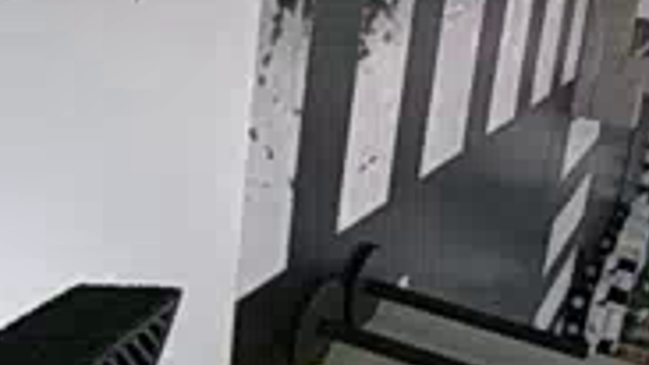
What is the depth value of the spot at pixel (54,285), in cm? 52.9 cm.
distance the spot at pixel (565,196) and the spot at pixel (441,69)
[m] 4.349 m.
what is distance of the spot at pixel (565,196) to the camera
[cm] 714.9 cm.
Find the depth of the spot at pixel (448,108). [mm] 3462 mm.
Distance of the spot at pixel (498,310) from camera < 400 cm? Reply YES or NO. NO.
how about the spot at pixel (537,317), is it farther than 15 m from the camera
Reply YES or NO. NO.
